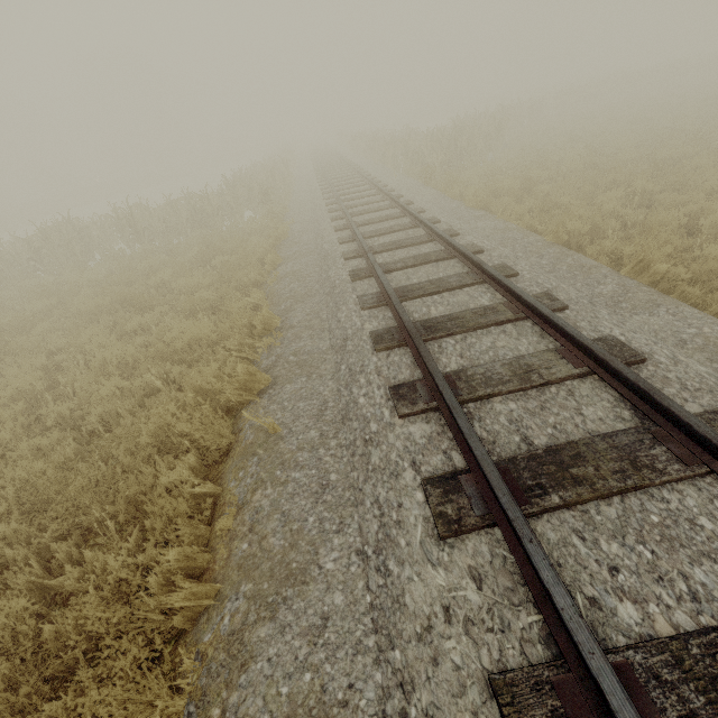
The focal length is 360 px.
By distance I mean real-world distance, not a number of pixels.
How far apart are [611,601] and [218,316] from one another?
23.8 ft

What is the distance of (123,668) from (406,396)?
9.64 feet

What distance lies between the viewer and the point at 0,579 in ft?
10.9

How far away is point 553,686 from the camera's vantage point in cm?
174

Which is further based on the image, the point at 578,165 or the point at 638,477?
the point at 578,165

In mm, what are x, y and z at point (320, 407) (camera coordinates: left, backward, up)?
(438, -4066, -553)

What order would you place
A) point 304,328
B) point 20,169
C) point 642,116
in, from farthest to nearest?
point 20,169 → point 642,116 → point 304,328

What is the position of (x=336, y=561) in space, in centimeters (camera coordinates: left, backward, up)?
(17, -263, -148)

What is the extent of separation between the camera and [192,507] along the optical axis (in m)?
3.79

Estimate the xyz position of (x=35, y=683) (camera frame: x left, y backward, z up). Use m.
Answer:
(2.28, -2.53, -2.29)

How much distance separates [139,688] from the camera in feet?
7.80

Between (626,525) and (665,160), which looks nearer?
(626,525)

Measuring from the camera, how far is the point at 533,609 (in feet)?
6.75

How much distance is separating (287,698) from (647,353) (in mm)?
4183

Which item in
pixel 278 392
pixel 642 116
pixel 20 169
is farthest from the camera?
pixel 20 169

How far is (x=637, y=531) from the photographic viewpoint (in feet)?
7.54

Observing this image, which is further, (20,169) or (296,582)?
(20,169)

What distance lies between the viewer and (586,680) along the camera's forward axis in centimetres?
173

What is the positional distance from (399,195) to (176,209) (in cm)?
942

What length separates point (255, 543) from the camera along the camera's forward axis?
9.59 ft

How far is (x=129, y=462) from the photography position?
4.05 metres
